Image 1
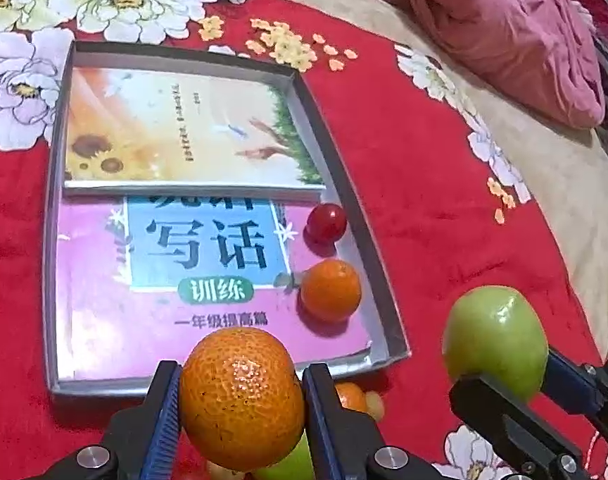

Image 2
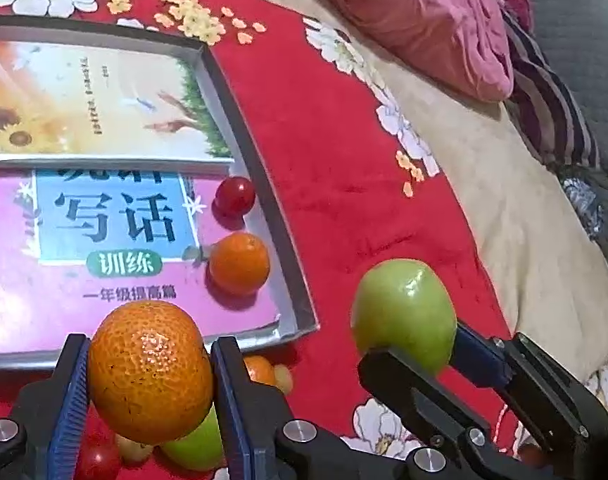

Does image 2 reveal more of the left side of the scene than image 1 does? No.
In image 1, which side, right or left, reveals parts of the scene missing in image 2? Left.
